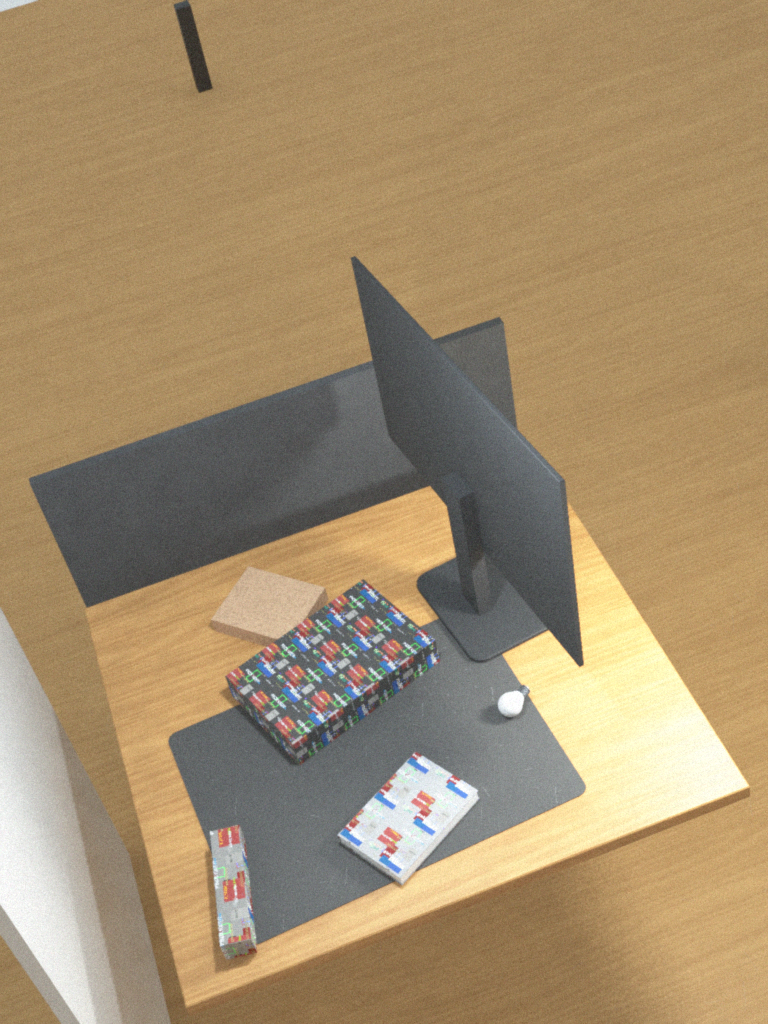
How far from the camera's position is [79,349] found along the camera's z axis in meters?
4.315

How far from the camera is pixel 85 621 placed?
3553mm

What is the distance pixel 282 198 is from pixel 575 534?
2503 mm

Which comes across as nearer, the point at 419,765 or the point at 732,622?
the point at 419,765

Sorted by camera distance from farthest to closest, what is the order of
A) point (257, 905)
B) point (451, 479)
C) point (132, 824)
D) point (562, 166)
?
point (562, 166) → point (132, 824) → point (451, 479) → point (257, 905)

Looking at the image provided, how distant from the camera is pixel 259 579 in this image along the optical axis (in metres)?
2.510

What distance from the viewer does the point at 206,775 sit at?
89.76 inches

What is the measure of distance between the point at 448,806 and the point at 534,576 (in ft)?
1.162

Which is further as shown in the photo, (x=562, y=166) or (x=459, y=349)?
(x=562, y=166)

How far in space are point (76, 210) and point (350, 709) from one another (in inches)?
119.13

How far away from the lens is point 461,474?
224.1 cm

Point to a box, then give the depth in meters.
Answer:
[267, 606], 2.464 meters

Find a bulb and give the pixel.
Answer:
[513,701]

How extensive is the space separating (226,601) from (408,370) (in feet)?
1.721

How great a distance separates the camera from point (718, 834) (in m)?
2.886

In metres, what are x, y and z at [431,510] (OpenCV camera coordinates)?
(0.083, -0.003, 2.604)

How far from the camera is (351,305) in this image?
4255 millimetres

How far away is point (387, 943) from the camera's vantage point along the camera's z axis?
2.836 meters

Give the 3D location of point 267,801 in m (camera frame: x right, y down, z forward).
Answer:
(-0.174, 0.433, 2.228)
